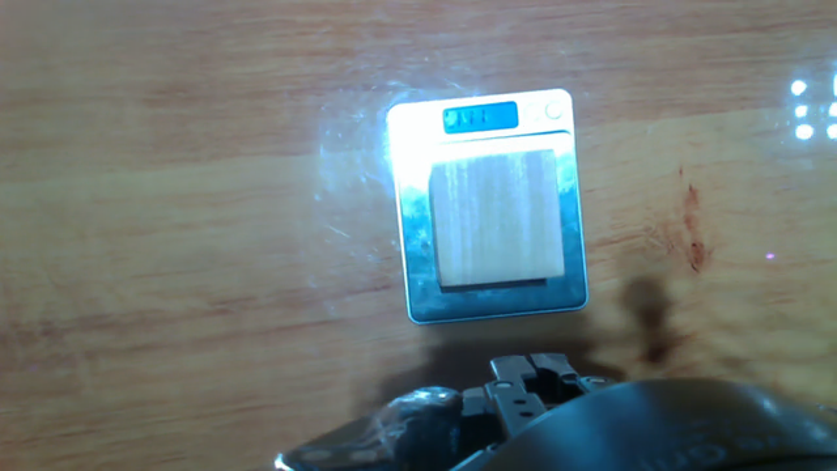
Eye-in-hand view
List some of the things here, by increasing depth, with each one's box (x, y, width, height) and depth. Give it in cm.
wooden square block: [429, 150, 136, 137], 28.1 cm
silver digital scale: [387, 89, 202, 234], 28.2 cm

